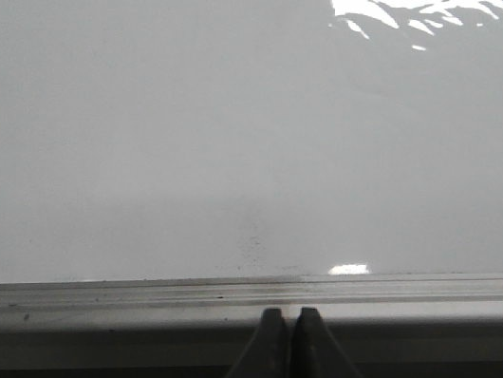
| the whiteboard at 271,142 sideways distance from gripper (cm; count right as positive) | -0.6 |
| gap fingertips the edge strip at 289,290 (cm) | 6.9 |
| the whiteboard at 271,142 forward distance from tips along the gripper's axis (cm) | 9.3 |
